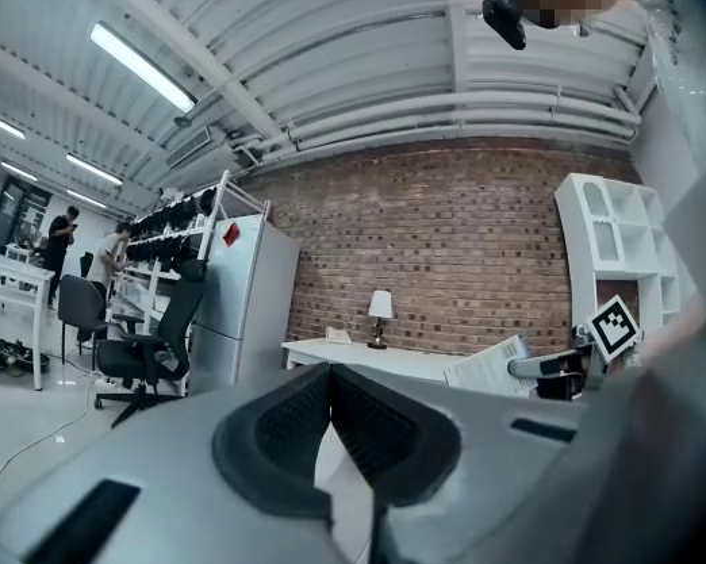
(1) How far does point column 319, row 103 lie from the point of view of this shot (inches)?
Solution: 63.1 inches
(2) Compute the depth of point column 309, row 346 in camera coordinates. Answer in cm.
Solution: 109.3 centimeters
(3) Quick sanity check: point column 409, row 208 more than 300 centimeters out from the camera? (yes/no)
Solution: no
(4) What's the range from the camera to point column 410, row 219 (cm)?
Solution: 154.2 centimeters
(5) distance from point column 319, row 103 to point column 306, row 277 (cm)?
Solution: 177.5 centimeters
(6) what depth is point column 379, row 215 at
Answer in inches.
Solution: 64.0 inches
